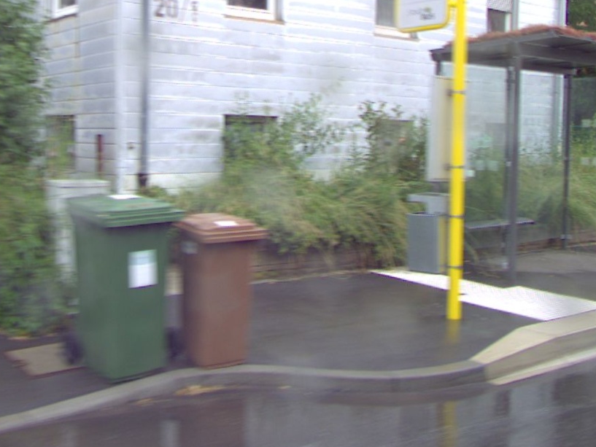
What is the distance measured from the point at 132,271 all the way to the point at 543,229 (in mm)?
8077

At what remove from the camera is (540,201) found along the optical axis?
10.7 metres

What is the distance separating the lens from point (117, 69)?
26.7 ft

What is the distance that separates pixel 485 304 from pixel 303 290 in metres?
1.71

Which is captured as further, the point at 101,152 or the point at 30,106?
the point at 101,152

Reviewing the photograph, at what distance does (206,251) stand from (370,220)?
3.93 meters

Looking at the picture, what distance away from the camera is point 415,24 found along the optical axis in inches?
249

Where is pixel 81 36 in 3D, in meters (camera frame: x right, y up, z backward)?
(-2.71, 2.25, -8.59)

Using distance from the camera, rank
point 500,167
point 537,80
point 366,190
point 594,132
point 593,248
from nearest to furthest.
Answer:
1. point 366,190
2. point 500,167
3. point 593,248
4. point 537,80
5. point 594,132

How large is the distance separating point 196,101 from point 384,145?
3064 mm

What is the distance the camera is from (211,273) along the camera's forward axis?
4.61m

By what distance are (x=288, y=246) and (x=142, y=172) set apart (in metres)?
2.21

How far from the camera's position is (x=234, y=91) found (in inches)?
372

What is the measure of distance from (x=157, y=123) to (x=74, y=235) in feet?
14.6

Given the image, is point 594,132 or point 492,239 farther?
point 594,132

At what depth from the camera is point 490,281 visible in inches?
304

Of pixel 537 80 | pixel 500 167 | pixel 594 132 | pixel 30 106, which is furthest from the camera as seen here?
pixel 594 132

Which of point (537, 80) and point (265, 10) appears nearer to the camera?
point (265, 10)

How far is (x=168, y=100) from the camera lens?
8687 mm

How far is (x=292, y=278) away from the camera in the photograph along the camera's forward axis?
24.6ft

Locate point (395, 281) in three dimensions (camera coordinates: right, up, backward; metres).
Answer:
(1.00, -0.60, -8.22)

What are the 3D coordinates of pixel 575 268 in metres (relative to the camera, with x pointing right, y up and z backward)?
(3.07, -0.46, -9.02)

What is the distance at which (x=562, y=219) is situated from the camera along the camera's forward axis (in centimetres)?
1109
